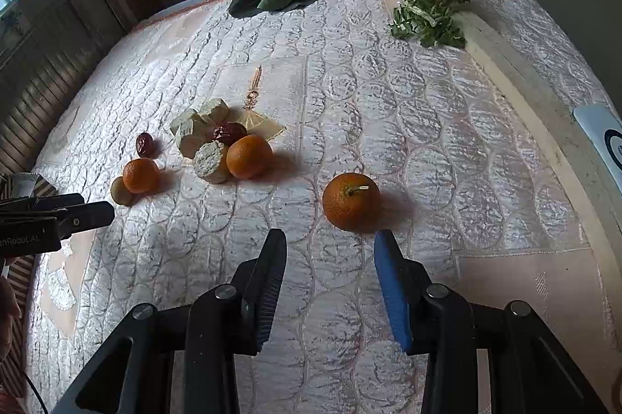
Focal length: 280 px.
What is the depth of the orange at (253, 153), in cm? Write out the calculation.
True size: about 3.1 cm
Opposite edges: (228, 168), (268, 145)
Apparent size = sqrt((268 - 228)^2 + (168 - 145)^2) = 46 px
Distance from the camera = focal length * true size / apparent size = 280 * 3.1 / 46 = 18.9 cm
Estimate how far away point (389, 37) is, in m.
0.256
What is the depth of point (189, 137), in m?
0.205
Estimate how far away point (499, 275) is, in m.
0.123
